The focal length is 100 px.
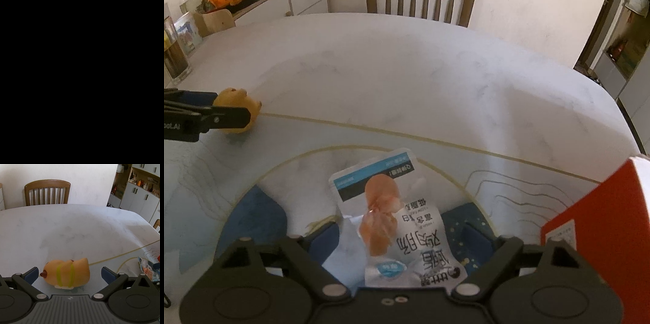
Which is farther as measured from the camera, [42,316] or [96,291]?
[96,291]

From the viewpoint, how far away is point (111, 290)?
6.6 cm

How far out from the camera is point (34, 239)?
0.747 ft

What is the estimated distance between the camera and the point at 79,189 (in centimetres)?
97.4

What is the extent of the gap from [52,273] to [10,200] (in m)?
0.972

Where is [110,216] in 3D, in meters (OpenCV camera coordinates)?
(0.140, -0.121, 0.409)

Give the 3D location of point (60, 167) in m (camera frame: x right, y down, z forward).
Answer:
(-0.170, -0.749, 0.708)

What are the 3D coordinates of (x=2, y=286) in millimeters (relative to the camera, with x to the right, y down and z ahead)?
(-63, 36, 56)

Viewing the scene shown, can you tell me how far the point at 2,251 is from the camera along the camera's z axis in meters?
0.176

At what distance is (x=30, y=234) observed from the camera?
23.7 cm

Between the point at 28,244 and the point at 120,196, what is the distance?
276.1cm

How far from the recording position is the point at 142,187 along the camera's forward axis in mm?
1743

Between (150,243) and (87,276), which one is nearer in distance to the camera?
(87,276)

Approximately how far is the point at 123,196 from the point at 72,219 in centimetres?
249.8

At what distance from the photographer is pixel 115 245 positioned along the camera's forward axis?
10.82 inches

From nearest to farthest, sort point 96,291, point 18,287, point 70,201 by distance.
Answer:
point 18,287, point 96,291, point 70,201

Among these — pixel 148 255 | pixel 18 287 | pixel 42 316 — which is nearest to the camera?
pixel 42 316

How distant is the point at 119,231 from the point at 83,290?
0.259 metres

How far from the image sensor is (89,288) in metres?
0.169

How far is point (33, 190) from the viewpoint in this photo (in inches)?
28.26

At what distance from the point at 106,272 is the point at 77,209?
0.333 meters

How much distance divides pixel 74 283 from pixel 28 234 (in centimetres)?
18.6

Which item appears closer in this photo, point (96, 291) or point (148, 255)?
point (96, 291)
